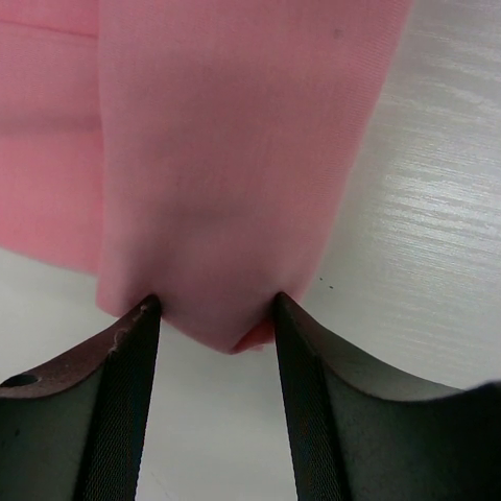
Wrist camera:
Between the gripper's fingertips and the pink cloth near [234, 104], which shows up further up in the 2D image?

the pink cloth near [234, 104]

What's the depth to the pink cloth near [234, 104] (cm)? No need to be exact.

12

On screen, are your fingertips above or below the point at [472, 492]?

above

